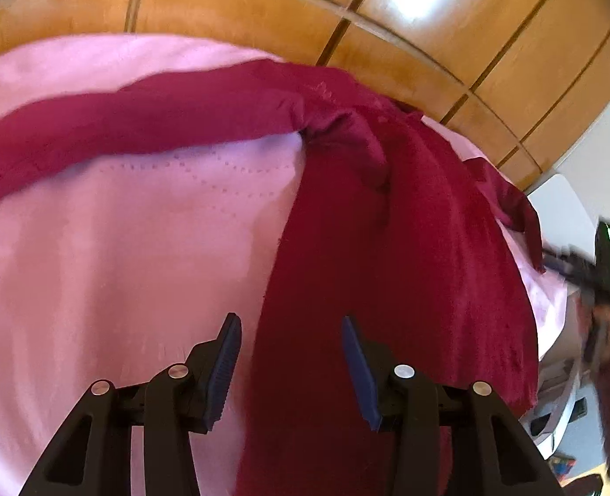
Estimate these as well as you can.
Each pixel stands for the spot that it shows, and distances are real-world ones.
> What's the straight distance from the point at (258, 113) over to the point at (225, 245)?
~12.3 cm
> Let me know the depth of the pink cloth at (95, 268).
12.6 cm from the camera.
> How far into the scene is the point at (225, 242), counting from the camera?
Roughly 17.6 cm from the viewpoint.
